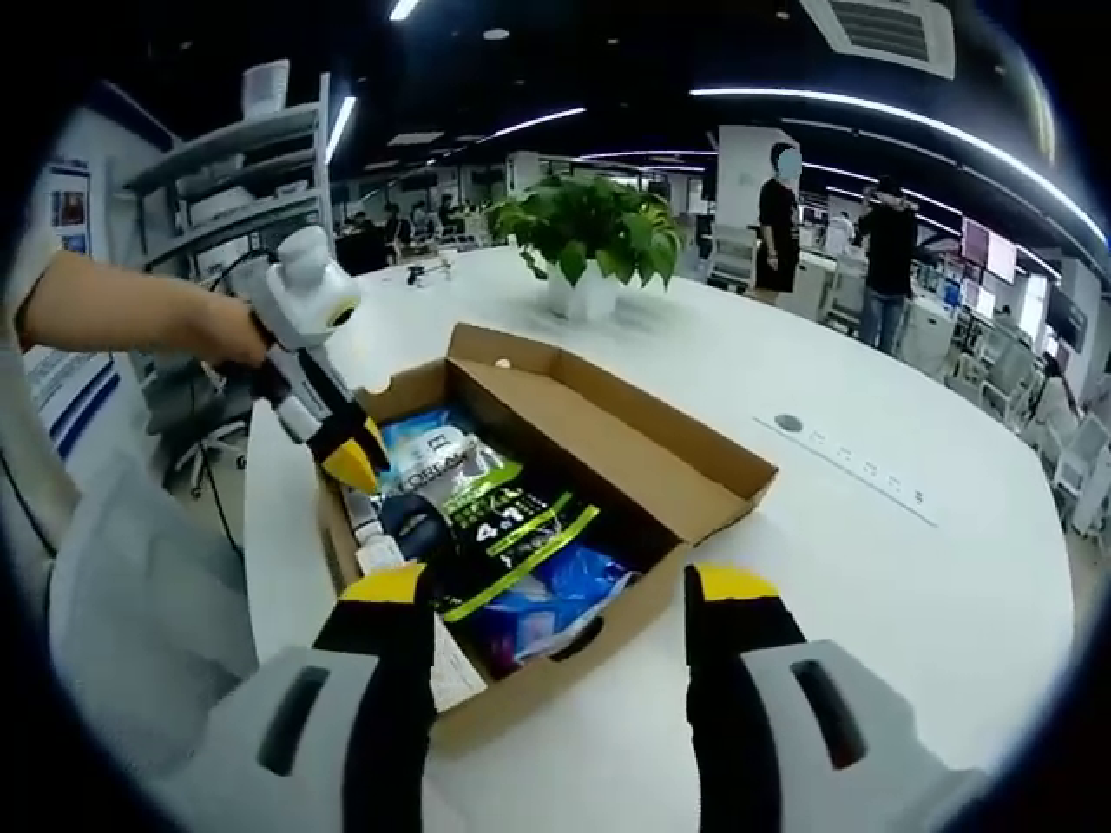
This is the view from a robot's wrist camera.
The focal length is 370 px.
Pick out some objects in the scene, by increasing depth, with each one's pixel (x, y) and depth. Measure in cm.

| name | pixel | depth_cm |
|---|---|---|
| blue plastic package | [545, 611] | 16.4 |
| open cardboard box | [521, 358] | 43.1 |
| green potted plant | [587, 240] | 58.2 |
| office chair | [842, 308] | 218.3 |
| office chair | [733, 254] | 278.9 |

